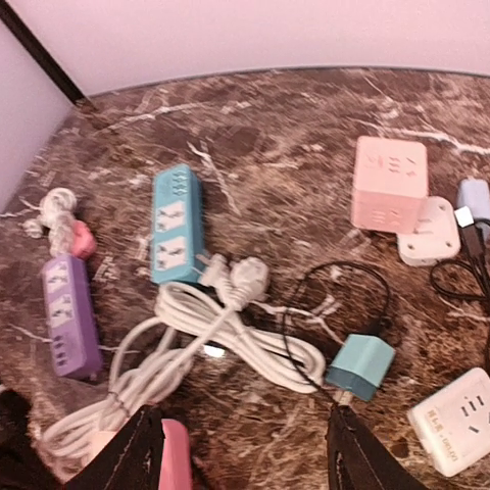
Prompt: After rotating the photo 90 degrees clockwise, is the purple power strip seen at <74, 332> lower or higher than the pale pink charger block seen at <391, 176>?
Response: higher

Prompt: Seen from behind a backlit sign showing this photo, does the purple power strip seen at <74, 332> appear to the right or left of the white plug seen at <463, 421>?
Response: right

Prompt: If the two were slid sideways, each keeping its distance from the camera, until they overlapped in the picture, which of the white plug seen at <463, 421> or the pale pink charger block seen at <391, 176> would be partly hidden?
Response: the pale pink charger block

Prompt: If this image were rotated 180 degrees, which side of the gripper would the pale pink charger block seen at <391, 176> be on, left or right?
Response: left

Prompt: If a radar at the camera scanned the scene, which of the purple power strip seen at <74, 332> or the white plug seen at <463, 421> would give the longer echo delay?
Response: the purple power strip

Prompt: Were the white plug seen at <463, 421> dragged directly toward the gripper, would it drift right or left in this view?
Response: left

